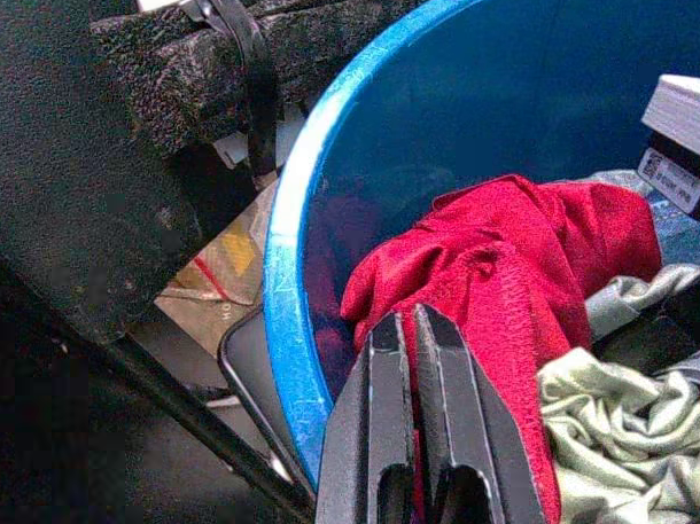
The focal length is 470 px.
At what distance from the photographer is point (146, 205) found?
287mm

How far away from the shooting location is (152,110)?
0.824 ft

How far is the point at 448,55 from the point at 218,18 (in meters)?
0.113

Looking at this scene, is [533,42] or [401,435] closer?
[401,435]

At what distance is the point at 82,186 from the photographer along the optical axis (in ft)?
0.838

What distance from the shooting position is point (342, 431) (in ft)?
0.251

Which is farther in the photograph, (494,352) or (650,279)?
(650,279)

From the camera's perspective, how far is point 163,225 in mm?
302

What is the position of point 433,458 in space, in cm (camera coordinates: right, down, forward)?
(1.3, 3.2, 7.6)

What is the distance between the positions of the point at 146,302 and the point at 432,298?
23.9 centimetres

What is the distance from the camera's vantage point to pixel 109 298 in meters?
0.295

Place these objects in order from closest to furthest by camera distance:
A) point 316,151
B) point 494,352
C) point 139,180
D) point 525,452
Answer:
point 525,452 → point 494,352 → point 316,151 → point 139,180

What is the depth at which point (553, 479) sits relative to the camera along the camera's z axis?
11.1 cm

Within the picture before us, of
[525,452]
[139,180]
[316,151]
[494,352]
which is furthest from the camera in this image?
[139,180]

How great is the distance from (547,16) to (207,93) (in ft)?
0.568

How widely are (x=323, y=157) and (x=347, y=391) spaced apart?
0.112 m

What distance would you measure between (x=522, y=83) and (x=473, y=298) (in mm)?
168

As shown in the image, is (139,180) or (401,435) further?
(139,180)

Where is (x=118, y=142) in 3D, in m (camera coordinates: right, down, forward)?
(-0.127, -0.066, 0.259)

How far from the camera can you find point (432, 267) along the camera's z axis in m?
0.152

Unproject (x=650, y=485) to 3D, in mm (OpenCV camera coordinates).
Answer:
(79, 59, 124)

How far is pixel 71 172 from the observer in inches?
9.80

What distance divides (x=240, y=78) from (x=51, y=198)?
0.118 meters
